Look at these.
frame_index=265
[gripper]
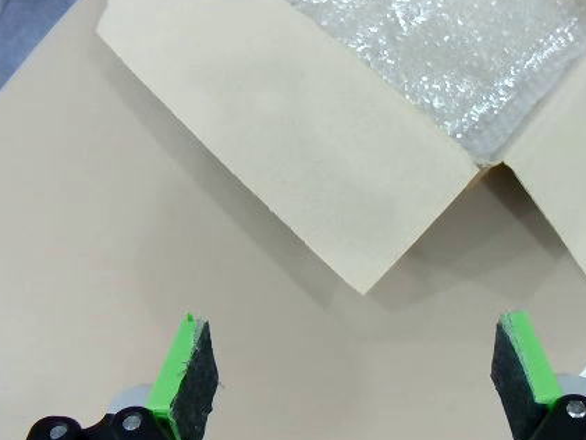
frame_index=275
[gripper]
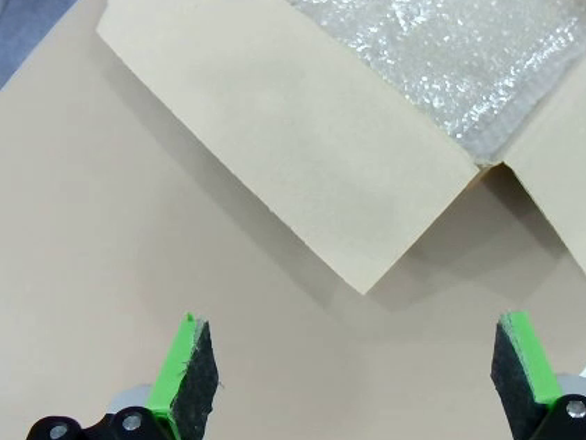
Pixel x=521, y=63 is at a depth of 15.1 inches.
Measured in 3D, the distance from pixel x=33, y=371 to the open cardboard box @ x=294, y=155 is 13.1 inches.
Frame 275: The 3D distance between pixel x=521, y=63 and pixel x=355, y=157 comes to 7.3 inches.
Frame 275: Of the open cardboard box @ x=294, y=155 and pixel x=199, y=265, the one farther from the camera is pixel x=199, y=265.
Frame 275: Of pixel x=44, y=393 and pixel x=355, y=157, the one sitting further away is pixel x=44, y=393.
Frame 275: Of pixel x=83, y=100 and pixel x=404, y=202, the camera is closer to pixel x=404, y=202.
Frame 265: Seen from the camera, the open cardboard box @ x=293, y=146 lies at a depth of 13.6 inches.
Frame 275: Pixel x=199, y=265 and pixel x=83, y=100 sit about 7.9 inches from each other.
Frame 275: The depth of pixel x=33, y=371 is 17.2 inches.
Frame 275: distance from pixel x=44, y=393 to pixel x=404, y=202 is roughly 15.0 inches
